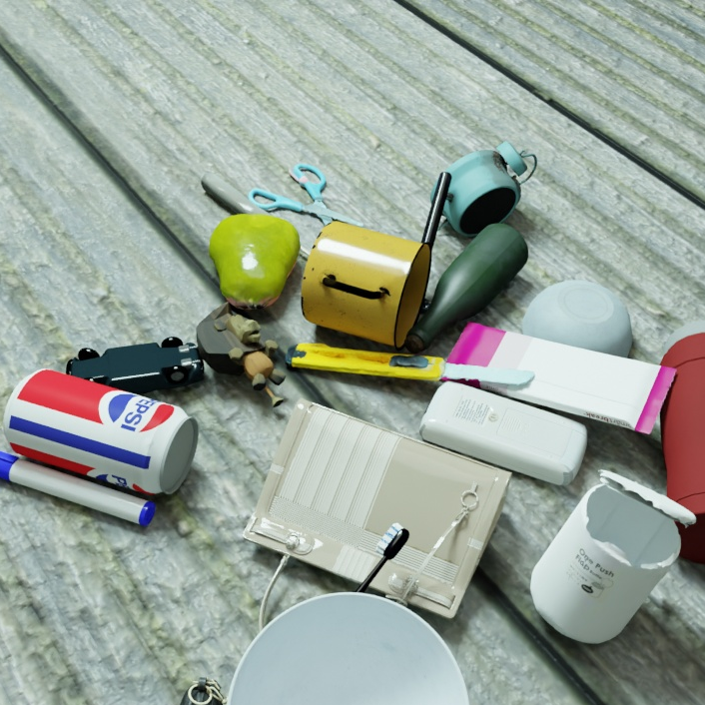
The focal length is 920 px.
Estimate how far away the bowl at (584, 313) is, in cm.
86.7
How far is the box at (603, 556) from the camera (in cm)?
64.3
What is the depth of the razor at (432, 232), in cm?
89.0
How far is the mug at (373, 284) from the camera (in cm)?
81.9
